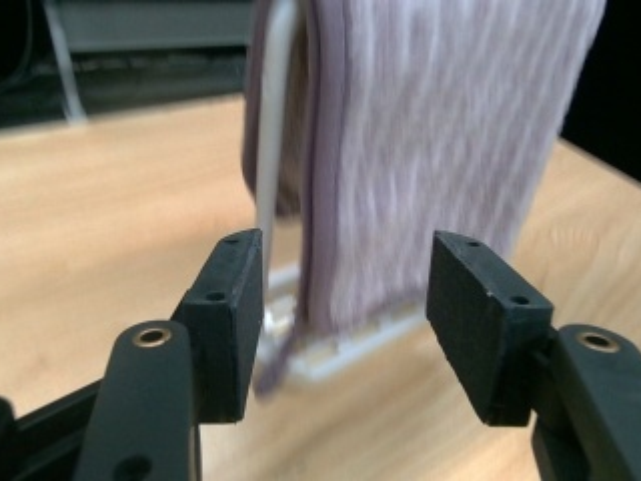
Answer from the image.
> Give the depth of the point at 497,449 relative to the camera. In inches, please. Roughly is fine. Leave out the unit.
9
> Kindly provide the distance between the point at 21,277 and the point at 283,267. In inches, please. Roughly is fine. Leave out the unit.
6
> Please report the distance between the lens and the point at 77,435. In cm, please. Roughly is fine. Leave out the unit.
6
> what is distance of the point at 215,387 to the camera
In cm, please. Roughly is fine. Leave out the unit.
8
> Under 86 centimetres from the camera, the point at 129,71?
No.
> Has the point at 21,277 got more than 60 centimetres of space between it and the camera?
No.
